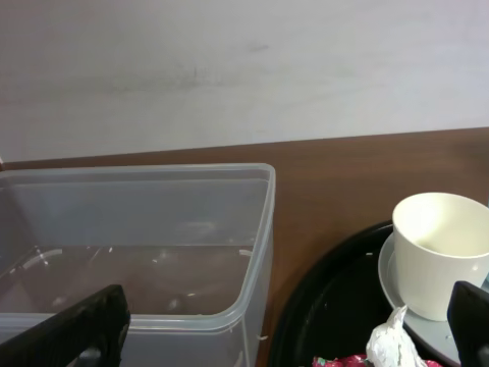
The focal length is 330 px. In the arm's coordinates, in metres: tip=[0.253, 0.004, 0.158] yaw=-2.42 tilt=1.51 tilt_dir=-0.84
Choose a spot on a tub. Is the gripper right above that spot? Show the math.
Tub: pixel (117, 254)
Going straight down, the gripper lands: below the picture
Gap right in the picture ≈ -0.212 m
Gap up in the picture ≈ 0.224 m
Picture right, in the arm's axes = (cos(yaw), sin(yaw)) = (cos(-2.42), sin(-2.42)) = (-0.751, -0.661)
Picture up, in the arm's axes = (-sin(yaw), cos(yaw)) = (0.661, -0.751)
Move = gap right * picture right + gap up * picture up = -0.212 * (-0.751, -0.661) + 0.224 * (0.661, -0.751) = (0.307, -0.028) m
Target = tip + move = (0.253, 0.004) + (0.307, -0.028) = (0.560, -0.024) m
Length of the move = sqrt(0.307^2 + (-0.028)^2) = 0.308 m
Lined up (within 0.02 m)? 0.308 >= 0.02, so no
